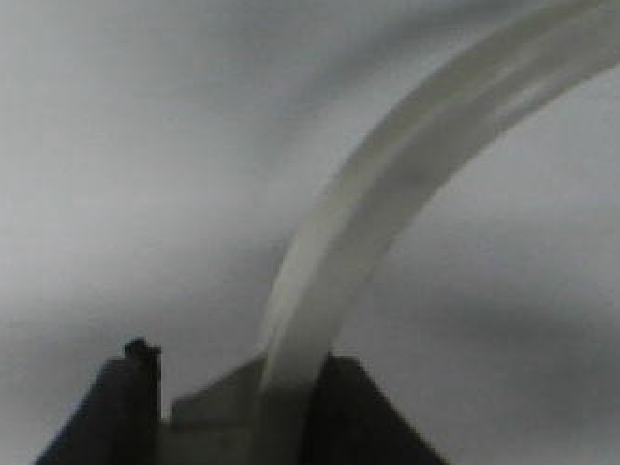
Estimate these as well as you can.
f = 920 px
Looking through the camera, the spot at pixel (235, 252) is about eighteen centimetres away.
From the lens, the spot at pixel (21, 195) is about eighteen centimetres away.
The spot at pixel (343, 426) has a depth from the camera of ten centimetres.
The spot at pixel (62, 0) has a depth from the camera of seventeen centimetres.
